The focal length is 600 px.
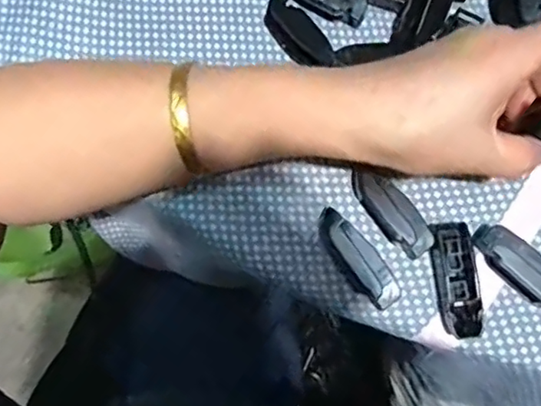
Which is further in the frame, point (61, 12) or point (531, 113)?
point (61, 12)

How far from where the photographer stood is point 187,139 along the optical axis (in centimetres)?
26.3

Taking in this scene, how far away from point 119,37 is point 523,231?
9.62 inches

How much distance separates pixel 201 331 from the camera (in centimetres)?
52.2

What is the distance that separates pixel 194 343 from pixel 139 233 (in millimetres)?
105

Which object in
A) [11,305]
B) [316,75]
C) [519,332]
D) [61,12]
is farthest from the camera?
[11,305]

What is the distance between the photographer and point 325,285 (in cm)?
30.4

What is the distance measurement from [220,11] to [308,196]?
0.118 meters

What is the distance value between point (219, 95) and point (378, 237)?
0.112 meters

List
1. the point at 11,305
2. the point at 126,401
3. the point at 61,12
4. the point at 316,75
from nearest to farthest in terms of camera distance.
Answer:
1. the point at 316,75
2. the point at 61,12
3. the point at 126,401
4. the point at 11,305

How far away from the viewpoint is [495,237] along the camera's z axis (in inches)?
11.45

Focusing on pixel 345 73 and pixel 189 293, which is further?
pixel 189 293

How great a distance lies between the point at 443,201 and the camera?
1.014ft

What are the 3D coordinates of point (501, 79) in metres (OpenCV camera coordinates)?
(0.097, -0.052, 0.244)

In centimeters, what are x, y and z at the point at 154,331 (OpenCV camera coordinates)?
(-9.9, 11.0, 52.2)

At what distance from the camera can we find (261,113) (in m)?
0.254

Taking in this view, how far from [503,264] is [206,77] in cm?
16.7

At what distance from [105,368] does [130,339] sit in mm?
30

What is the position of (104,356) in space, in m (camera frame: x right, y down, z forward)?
(-0.138, 0.128, 0.510)

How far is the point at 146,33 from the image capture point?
0.337 m

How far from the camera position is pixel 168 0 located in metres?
0.340

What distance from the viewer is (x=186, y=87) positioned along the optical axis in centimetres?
26.5
